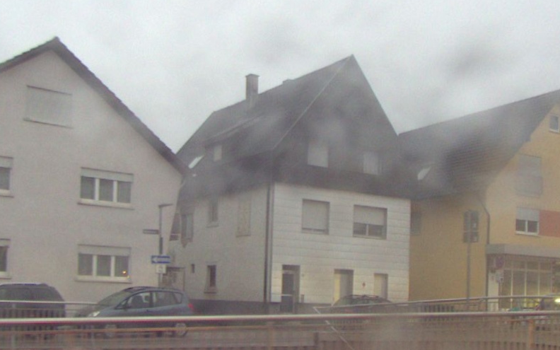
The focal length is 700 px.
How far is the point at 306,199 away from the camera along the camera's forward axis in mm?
33553

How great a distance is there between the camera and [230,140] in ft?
120

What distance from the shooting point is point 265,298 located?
3172cm

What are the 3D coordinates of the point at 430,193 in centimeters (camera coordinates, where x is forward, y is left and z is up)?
(4137, -862, -110)

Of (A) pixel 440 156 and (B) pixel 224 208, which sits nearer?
(B) pixel 224 208

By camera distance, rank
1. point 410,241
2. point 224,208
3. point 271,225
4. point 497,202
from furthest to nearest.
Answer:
1. point 410,241
2. point 497,202
3. point 224,208
4. point 271,225

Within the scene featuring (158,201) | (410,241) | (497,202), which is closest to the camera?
(158,201)

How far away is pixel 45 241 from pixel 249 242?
443 inches

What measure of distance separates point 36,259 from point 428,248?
2412 centimetres

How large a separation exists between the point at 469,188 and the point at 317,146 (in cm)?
988

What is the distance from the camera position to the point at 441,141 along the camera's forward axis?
45.1m

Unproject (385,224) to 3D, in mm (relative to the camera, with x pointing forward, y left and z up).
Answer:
(36111, -5317, -2466)

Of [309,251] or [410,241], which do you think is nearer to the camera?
[309,251]

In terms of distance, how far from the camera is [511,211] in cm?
3948

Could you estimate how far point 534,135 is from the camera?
40.9m

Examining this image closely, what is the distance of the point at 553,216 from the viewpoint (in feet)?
135

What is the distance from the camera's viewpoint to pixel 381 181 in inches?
1415

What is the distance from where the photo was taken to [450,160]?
41444 millimetres

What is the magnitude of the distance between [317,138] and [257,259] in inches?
253

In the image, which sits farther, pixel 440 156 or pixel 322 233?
pixel 440 156

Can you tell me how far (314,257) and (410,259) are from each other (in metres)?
10.8

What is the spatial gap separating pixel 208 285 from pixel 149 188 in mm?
9960

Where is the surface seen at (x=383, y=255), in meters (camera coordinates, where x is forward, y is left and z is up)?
(35.88, -5.25, -3.99)
